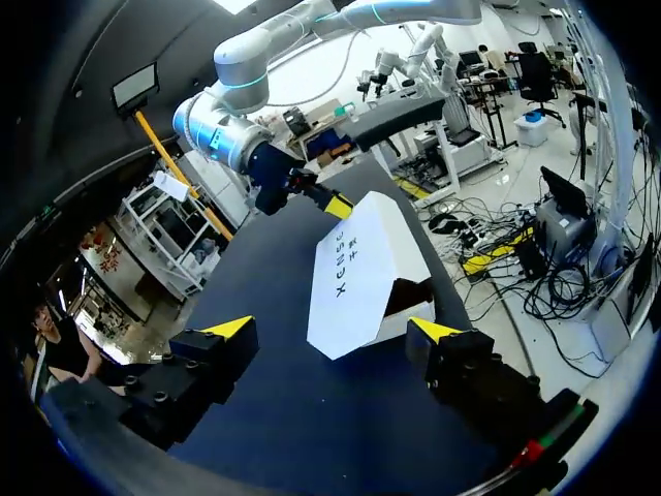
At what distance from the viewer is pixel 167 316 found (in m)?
2.687

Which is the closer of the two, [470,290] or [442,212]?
[470,290]

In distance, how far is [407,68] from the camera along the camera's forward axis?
1.013 meters

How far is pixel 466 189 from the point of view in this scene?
58.96 inches

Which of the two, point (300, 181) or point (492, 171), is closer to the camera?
point (300, 181)

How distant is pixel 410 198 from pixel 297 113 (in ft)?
11.082

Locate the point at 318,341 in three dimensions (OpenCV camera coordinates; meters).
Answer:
(-0.015, 0.110, 0.225)

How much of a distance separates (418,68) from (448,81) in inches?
19.36

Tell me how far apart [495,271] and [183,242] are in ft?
11.781

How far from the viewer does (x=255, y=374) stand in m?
0.275

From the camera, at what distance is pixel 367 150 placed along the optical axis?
4.328 ft

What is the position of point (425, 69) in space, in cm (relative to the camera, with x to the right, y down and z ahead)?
(84.9, -158.4, 139.3)

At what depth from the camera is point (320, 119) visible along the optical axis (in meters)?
4.117

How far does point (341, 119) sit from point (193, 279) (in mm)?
3835

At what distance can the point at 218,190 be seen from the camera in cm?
382.9

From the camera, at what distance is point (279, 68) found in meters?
3.521

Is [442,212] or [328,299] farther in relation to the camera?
[442,212]

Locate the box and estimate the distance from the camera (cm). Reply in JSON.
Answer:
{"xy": [363, 258], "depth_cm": 23.9}
